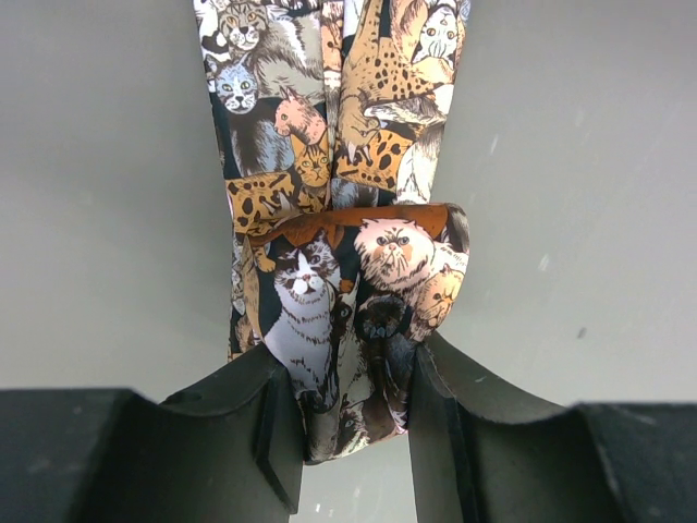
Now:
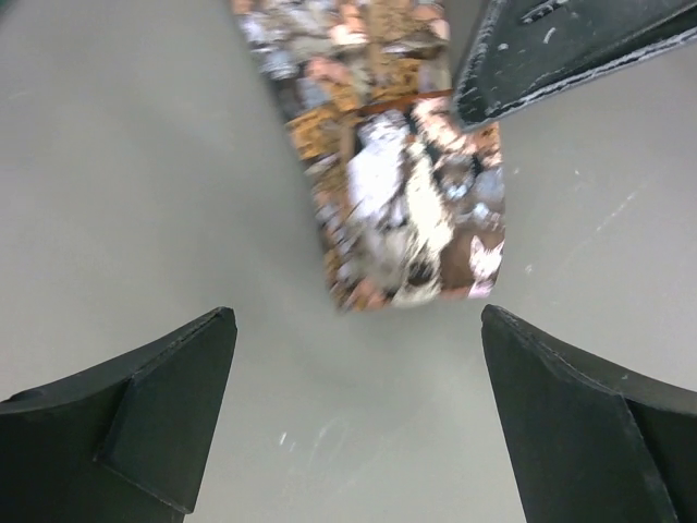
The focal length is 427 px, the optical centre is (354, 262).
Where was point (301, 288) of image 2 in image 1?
hidden
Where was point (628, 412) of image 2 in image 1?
on the gripper
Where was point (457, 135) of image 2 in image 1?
moved
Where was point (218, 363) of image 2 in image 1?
on the gripper
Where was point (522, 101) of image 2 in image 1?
moved
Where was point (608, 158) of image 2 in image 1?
[613, 83]
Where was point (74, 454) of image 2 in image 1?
on the gripper
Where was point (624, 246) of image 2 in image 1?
[663, 200]
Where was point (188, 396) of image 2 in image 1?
on the gripper
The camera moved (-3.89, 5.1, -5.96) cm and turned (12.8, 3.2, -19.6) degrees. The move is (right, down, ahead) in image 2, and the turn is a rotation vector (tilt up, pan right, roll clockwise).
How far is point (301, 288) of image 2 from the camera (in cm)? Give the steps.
Same point in image 1: hidden, so can't triangulate
Depth by eye ≈ 21.4 cm
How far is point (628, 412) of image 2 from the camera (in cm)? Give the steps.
Same point in image 1: it moves with the camera, so can't triangulate
Depth by eye ≈ 6.8 cm
